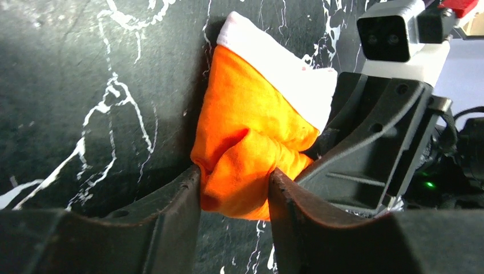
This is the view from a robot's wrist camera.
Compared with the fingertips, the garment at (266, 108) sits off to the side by 1.8 centimetres right.
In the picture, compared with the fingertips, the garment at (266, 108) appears higher.
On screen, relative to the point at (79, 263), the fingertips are higher.
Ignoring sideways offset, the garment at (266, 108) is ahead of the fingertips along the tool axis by 2.0 centimetres.
